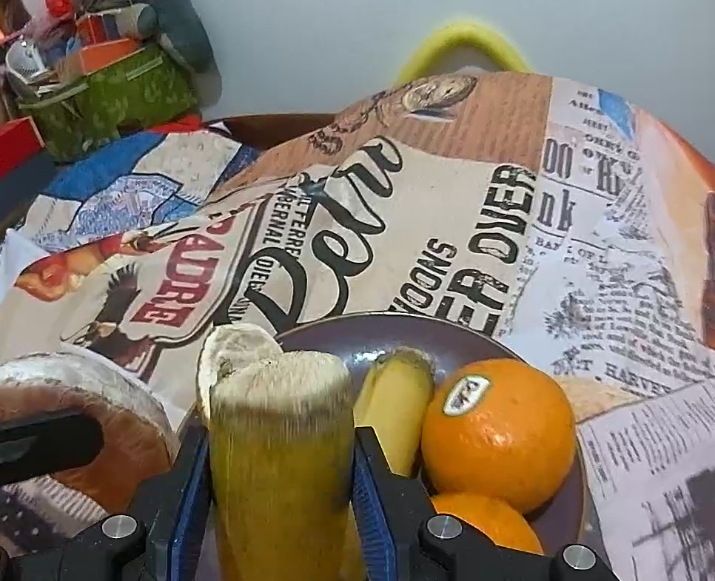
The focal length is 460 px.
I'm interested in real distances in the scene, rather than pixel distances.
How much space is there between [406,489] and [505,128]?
1.427 feet

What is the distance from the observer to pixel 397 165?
0.423 metres

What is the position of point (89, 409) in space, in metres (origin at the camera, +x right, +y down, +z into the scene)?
(-0.077, 0.034, 0.114)

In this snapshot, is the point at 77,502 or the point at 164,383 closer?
the point at 77,502

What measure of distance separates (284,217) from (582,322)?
0.239 metres

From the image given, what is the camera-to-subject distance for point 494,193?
0.385 meters

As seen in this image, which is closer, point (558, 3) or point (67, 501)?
point (67, 501)

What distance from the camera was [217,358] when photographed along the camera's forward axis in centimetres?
21.7

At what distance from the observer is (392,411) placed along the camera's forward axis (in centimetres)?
18.5

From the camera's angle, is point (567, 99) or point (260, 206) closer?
point (260, 206)

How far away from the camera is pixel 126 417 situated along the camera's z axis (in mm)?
122

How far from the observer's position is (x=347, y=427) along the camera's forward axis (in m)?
0.102

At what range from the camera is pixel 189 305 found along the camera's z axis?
0.300 m

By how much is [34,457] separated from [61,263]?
0.332 metres

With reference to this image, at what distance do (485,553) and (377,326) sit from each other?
0.186 metres

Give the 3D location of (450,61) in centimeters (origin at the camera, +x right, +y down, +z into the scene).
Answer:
(29.7, -67.4, 121.9)

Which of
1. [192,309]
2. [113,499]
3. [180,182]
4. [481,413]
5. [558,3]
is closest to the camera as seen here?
[113,499]

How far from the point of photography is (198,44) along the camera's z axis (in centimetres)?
134.5

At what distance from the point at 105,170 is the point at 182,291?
71.7 cm

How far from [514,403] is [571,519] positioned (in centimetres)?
6.3

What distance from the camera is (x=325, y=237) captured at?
14.38 inches

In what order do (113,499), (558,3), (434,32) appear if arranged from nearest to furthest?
(113,499) < (558,3) < (434,32)

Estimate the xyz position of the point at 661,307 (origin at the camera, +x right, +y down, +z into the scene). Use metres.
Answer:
(0.219, 0.006, 0.274)
